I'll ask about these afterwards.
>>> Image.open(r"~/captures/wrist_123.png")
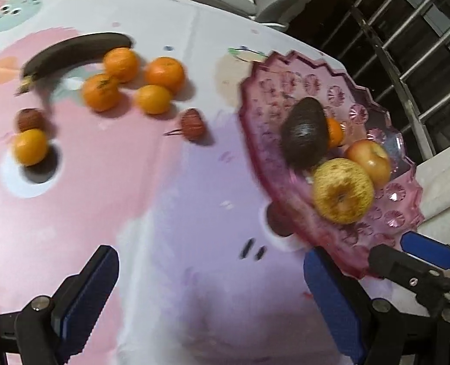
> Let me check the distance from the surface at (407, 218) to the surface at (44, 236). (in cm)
39.3 centimetres
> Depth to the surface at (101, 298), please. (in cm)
8.9 centimetres
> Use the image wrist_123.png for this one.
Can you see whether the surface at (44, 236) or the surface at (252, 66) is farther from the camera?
the surface at (252, 66)
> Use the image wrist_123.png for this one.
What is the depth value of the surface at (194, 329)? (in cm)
19.9 centimetres
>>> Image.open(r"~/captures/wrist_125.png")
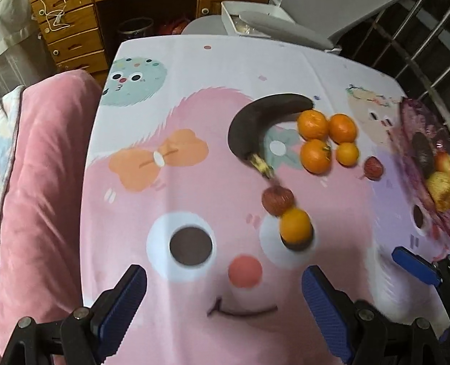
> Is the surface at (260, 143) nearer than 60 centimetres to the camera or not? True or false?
true
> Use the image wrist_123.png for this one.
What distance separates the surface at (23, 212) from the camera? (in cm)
18.2 centimetres
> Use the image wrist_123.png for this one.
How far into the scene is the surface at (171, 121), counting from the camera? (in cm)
27.4 centimetres
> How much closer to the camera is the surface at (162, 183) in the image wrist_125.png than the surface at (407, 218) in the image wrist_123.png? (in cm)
5.0 centimetres
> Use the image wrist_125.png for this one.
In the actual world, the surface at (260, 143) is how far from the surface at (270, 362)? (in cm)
24.6 centimetres
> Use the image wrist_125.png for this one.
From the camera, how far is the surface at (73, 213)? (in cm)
41.5 centimetres
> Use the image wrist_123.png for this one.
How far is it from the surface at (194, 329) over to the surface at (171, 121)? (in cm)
20.6 centimetres
